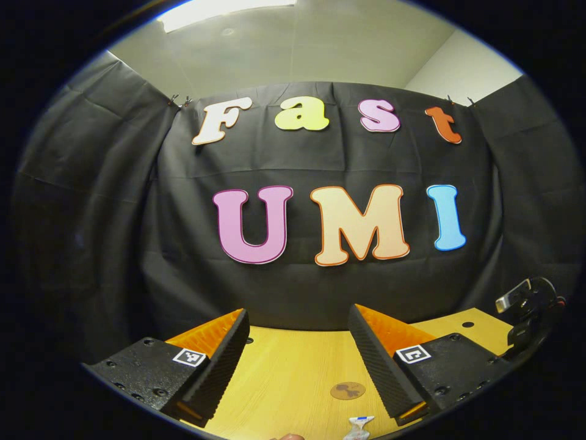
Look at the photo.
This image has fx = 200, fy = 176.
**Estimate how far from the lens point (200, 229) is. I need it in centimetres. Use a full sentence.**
Point (200, 229) sits 70.3 cm from the camera.

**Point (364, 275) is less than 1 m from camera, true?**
yes

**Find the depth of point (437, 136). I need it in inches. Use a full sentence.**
Point (437, 136) is at a depth of 23.9 in.

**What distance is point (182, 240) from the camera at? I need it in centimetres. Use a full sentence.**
Seen from the camera, point (182, 240) lies at a depth of 70.9 cm.

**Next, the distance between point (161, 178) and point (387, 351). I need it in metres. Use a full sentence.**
Between point (161, 178) and point (387, 351), the distance is 1.007 m.

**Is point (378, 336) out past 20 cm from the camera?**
no

